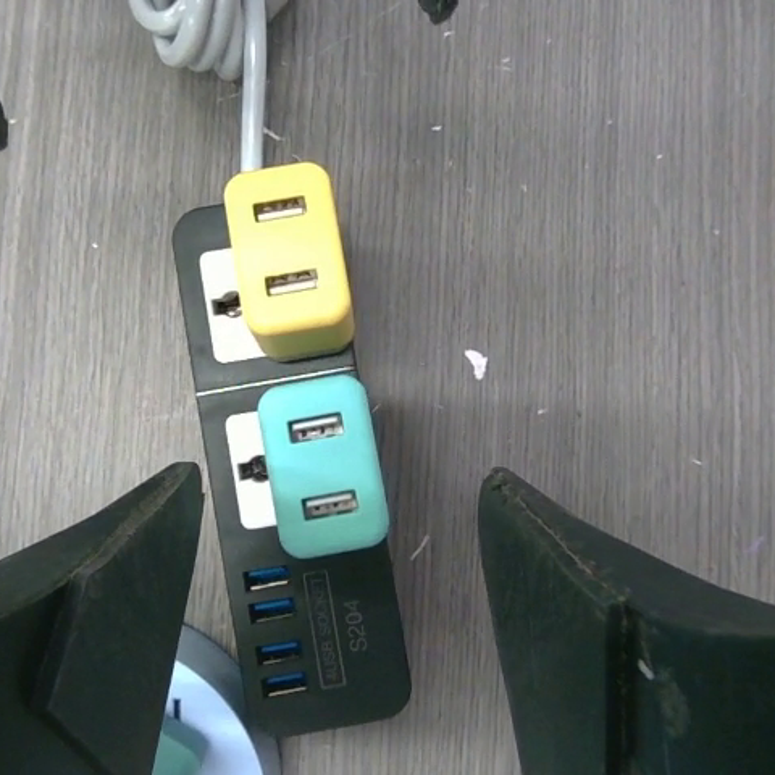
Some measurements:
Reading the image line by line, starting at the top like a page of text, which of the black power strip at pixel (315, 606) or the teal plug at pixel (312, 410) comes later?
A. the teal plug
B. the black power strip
B
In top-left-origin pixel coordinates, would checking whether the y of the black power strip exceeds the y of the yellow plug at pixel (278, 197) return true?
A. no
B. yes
B
